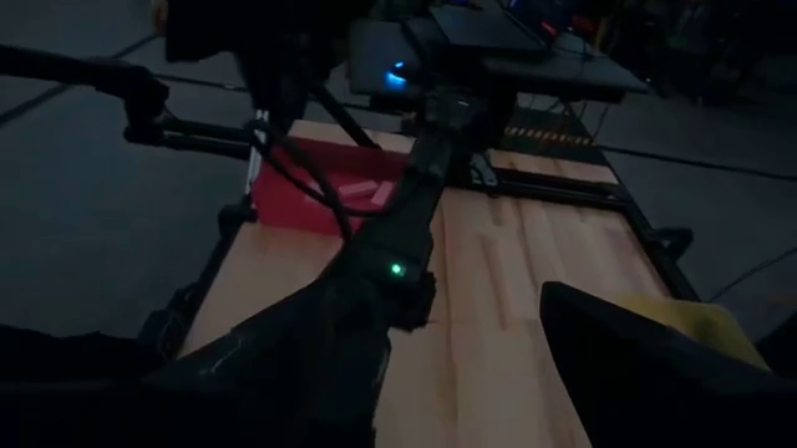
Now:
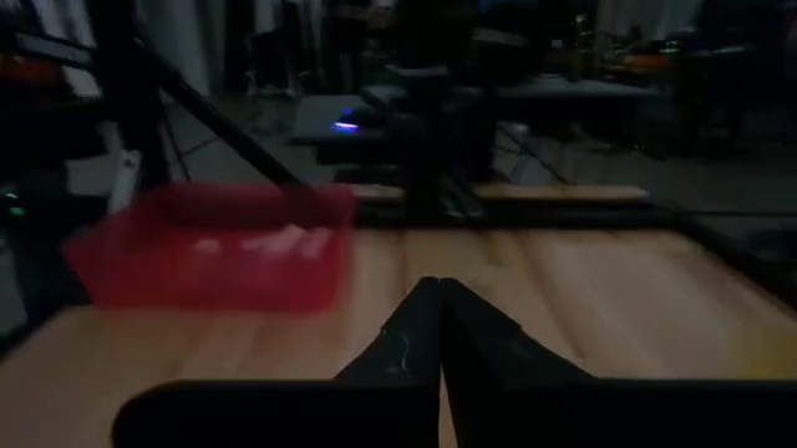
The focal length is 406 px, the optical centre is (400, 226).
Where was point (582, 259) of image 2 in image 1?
[553, 228]
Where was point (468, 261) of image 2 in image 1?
[482, 220]
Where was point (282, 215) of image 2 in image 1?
[360, 169]
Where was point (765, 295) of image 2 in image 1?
[651, 267]
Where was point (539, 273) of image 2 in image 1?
[524, 234]
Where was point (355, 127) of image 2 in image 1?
[403, 82]
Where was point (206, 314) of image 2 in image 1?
[328, 238]
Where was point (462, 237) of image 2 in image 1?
[479, 199]
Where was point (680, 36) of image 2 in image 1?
out of view
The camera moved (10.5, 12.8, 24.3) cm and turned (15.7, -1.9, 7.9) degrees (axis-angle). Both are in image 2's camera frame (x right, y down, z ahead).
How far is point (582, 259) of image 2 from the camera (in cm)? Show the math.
Match in image 1: (553, 228)
Lens distortion: small
Corrected for the turn = (553, 228) rotated by (-15.7, 1.9, -7.9) degrees = (581, 319)
Shift in y = 319 − 259 = 60 px
Pixels from centre = 319 − 226 = 93 px
Depth = (focal length × move down − pixels from centre × move ahead) / shift = (406 × 12.8 − 93 × 24.3) / 60 = (5196.8 − 2259.9) / 60 = 2936.9 / 60 = 48.9 cm
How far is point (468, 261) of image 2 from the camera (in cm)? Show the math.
Match in image 1: (482, 220)
Lens distortion: small
Corrected for the turn = (482, 220) rotated by (-15.7, 1.9, -7.9) degrees = (505, 321)
Shift in y = 321 − 261 = 60 px
Pixels from centre = 321 − 226 = 95 px
Depth = (focal length × move down − pixels from centre × move ahead) / shift = (406 × 12.8 − 95 × 24.3) / 60 = (5196.8 − 2308.5) / 60 = 2888.3 / 60 = 48.1 cm
